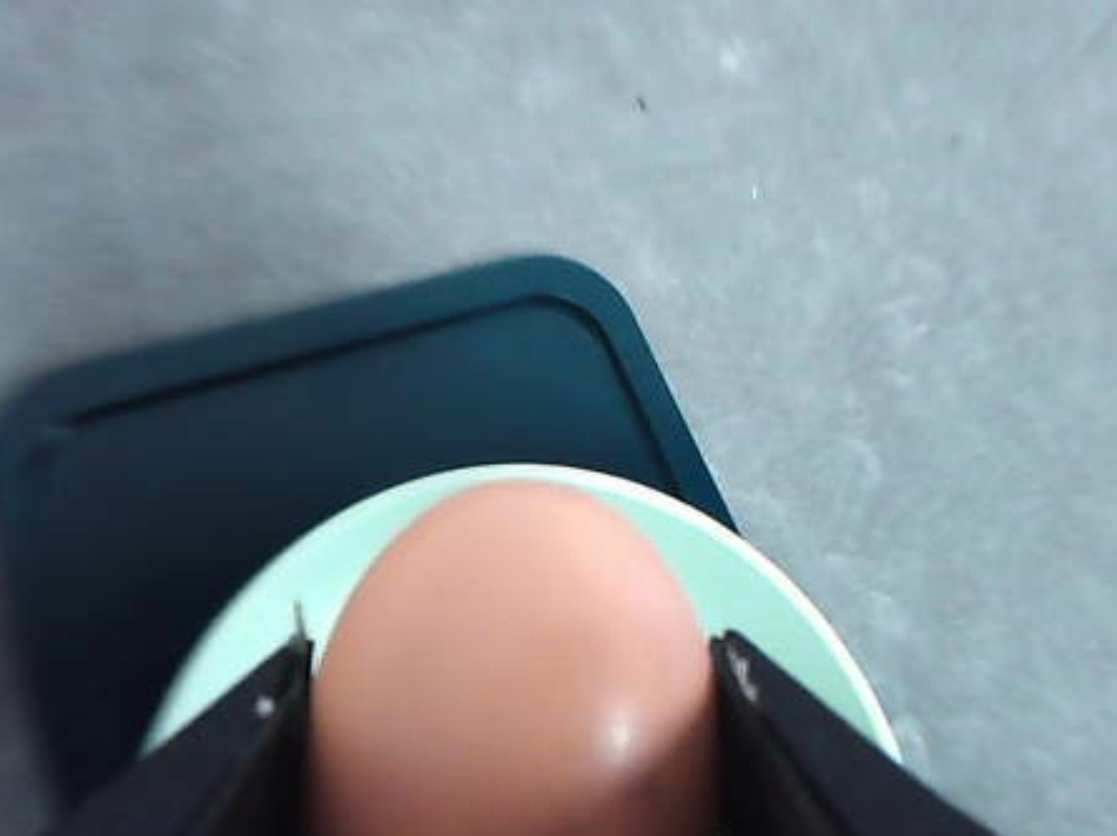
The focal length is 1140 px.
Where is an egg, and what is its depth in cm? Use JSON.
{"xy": [515, 764], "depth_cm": 9.8}
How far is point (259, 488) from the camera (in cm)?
26.9
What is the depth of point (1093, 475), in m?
0.34
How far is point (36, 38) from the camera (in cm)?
31.2
